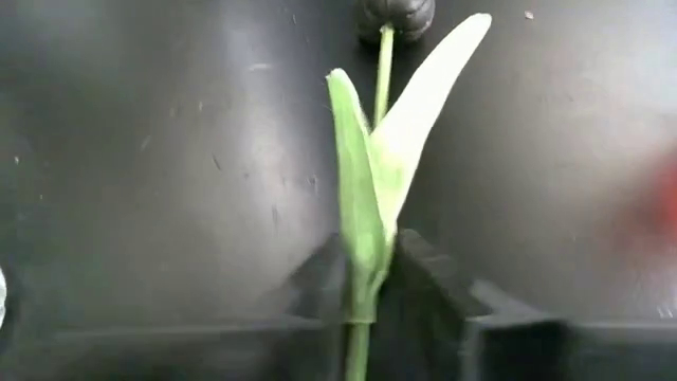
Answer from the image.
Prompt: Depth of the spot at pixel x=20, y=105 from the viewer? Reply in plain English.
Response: From the lens, the spot at pixel x=20, y=105 is about 12.6 centimeters away.

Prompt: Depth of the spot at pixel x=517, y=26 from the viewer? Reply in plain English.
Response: From the lens, the spot at pixel x=517, y=26 is about 13.5 centimeters away.

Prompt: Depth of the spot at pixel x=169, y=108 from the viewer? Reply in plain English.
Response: From the lens, the spot at pixel x=169, y=108 is about 12.3 centimeters away.

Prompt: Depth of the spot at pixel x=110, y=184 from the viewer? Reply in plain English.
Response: From the lens, the spot at pixel x=110, y=184 is about 11.1 centimeters away.

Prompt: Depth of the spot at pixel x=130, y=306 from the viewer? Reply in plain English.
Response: From the lens, the spot at pixel x=130, y=306 is about 9.4 centimeters away.

